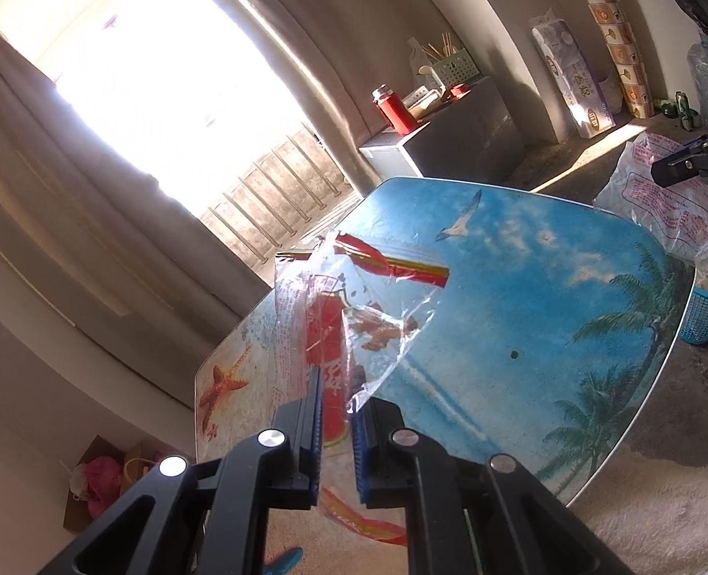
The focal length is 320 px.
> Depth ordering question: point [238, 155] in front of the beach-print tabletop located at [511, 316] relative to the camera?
No.
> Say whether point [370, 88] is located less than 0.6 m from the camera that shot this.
No.
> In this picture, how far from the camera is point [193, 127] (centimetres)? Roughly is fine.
Somewhere near 169 cm.
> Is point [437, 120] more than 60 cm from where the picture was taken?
Yes.
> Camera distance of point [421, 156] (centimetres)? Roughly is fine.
Around 98 cm.
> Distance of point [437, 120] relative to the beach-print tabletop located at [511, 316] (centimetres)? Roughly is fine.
roughly 92 cm
